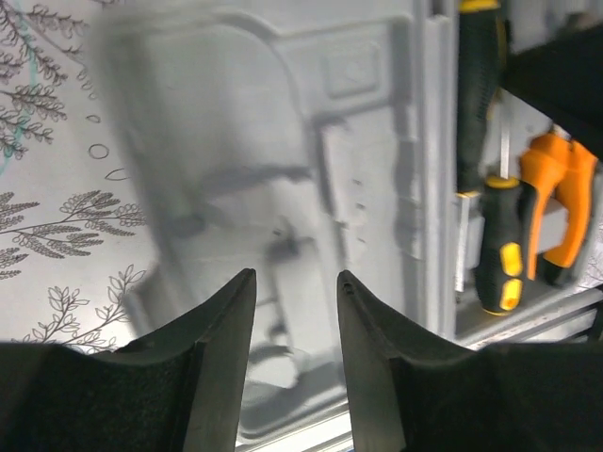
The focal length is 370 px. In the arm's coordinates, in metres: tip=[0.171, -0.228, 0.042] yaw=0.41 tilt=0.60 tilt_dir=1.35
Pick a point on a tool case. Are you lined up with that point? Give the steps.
Tool case: pixel (284, 127)
Going straight down, the gripper lands at: (273, 248)
Error right in the image ≈ 0.006 m
Error up in the image ≈ 0.055 m
Image right, in the arm's axes = (cos(yaw), sin(yaw)) = (cos(0.41), sin(0.41)) = (0.917, 0.399)
Image up, in the arm's axes = (-sin(yaw), cos(yaw)) = (-0.399, 0.917)
Move = error right * image right + error up * image up = 0.006 * (0.917, 0.399) + 0.055 * (-0.399, 0.917) = (-0.016, 0.053) m
New position = tip + move = (0.171, -0.228) + (-0.016, 0.053) = (0.155, -0.175) m
Length of the move = sqrt((-0.016)^2 + 0.053^2) = 0.055 m
Lined up (within 0.02 m)? 0.055 >= 0.02, so no
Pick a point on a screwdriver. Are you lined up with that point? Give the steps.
Screwdriver: pixel (499, 270)
Going straight down, the gripper lands at: (273, 248)
Error right in the image ≈ 0.118 m
Error up in the image ≈ -0.021 m
Image right, in the arm's axes = (cos(yaw), sin(yaw)) = (cos(0.41), sin(0.41)) = (0.917, 0.399)
Image up, in the arm's axes = (-sin(yaw), cos(yaw)) = (-0.399, 0.917)
Move = error right * image right + error up * image up = 0.118 * (0.917, 0.399) + (-0.021) * (-0.399, 0.917) = (0.117, 0.028) m
New position = tip + move = (0.171, -0.228) + (0.117, 0.028) = (0.288, -0.200) m
Length of the move = sqrt(0.117^2 + 0.028^2) = 0.120 m
Lined up (within 0.02 m)? 0.120 >= 0.02, so no
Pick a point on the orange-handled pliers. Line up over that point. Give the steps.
Orange-handled pliers: pixel (558, 165)
Going straight down, the gripper lands at: (273, 248)
Error right in the image ≈ 0.145 m
Error up in the image ≈ 0.034 m
Image right, in the arm's axes = (cos(yaw), sin(yaw)) = (cos(0.41), sin(0.41)) = (0.917, 0.399)
Image up, in the arm's axes = (-sin(yaw), cos(yaw)) = (-0.399, 0.917)
Move = error right * image right + error up * image up = 0.145 * (0.917, 0.399) + 0.034 * (-0.399, 0.917) = (0.119, 0.089) m
New position = tip + move = (0.171, -0.228) + (0.119, 0.089) = (0.290, -0.139) m
Length of the move = sqrt(0.119^2 + 0.089^2) = 0.149 m
Lined up before the move (within 0.02 m)? 0.149 >= 0.02, so no
